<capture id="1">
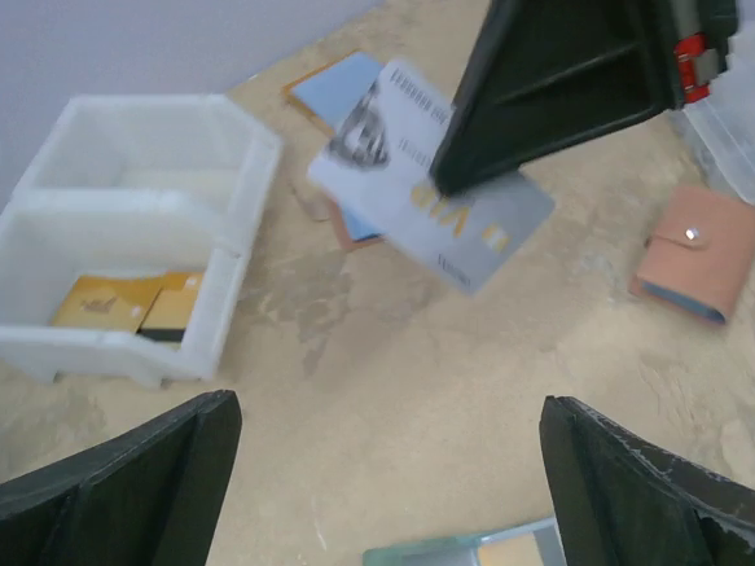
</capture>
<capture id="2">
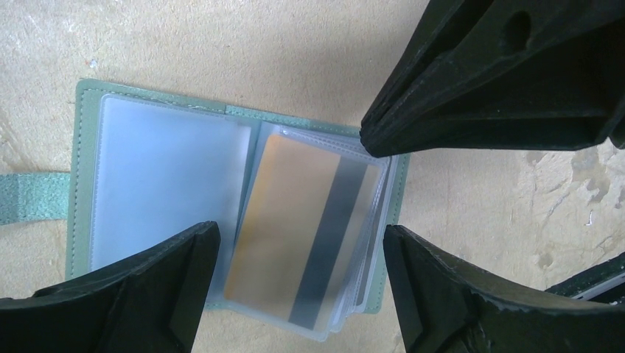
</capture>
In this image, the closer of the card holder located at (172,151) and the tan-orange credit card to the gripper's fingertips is the tan-orange credit card.
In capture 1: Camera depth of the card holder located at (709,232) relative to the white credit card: farther.
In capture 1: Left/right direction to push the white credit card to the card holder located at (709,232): right.
